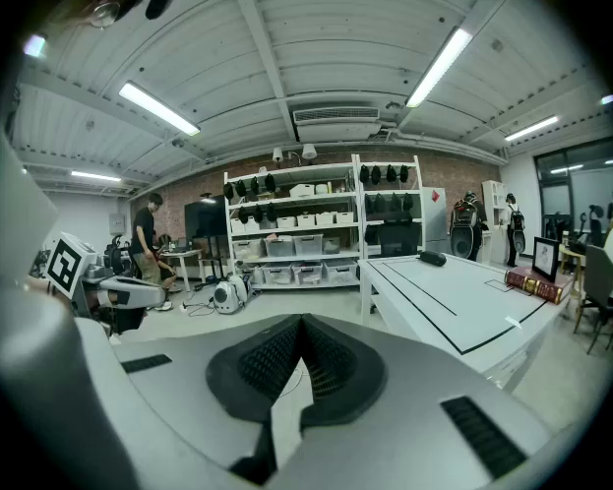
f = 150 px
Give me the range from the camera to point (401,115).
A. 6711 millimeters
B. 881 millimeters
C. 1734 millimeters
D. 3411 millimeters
C. 1734 millimeters
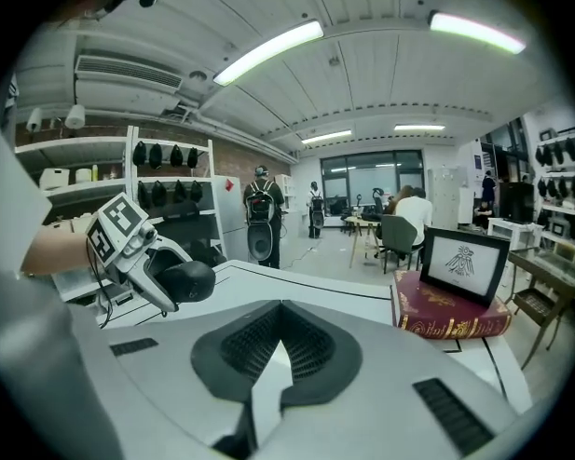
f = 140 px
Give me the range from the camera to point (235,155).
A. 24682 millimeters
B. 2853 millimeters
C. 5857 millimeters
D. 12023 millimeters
B. 2853 millimeters
